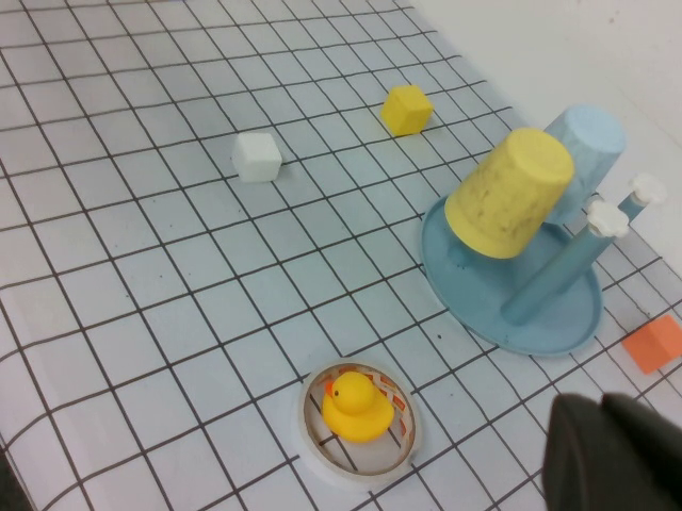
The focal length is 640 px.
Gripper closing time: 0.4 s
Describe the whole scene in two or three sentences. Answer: A white surface marked with a grid of black lines holds a yellow toy duck sitting in a round white container. Nearby is a blue round rack with a yellow cup and a light blue cup upside down on it. White, yellow and orange blocks are spread around the surface, and a dark gripper shows at the lower right.
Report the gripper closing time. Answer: 0.4 s
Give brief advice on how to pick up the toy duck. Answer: Grip its body gently from above and lift straight up.
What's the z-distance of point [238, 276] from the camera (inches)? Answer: 19.8 inches
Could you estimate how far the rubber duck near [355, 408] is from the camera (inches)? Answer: 16.8 inches
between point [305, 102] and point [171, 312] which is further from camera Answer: point [305, 102]
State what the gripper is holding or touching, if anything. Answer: Nothing that can be seen.
